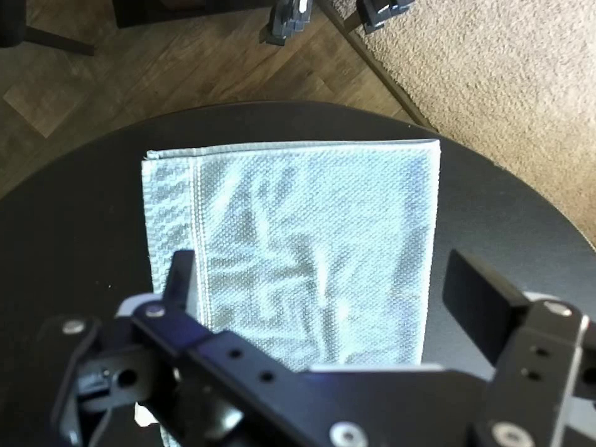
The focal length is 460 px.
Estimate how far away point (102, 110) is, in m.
1.324
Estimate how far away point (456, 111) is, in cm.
125.4
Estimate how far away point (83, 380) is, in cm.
9.7
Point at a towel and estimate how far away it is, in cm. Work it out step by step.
Location: (303, 215)
Endpoints: (149, 258), (431, 254)
Span in the image = sqrt((431 - 149)^2 + (258 - 254)^2) = 282 px
Real span: about 33.6 cm
Distance = focal length * real span / span in the image = 460 * 33.6 / 282 = 54.8 cm
